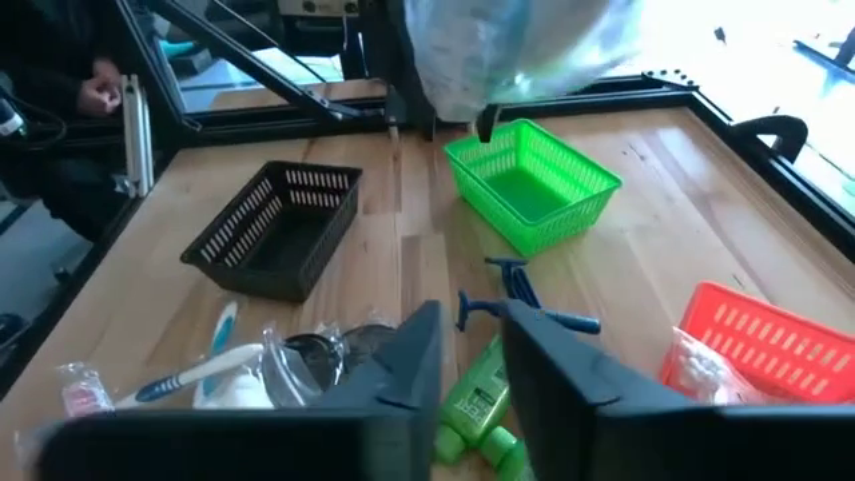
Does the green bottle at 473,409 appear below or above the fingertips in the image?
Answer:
Below.
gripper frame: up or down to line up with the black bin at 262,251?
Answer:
Down.
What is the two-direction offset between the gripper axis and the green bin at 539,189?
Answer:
Right by 103 mm / down by 61 mm.
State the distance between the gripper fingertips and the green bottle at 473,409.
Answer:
195 mm.
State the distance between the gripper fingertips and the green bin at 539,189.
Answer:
392 mm.
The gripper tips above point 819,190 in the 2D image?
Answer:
No.
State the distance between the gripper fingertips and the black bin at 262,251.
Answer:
377 mm.
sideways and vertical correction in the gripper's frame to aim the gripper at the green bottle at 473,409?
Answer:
Right by 13 mm / down by 147 mm.
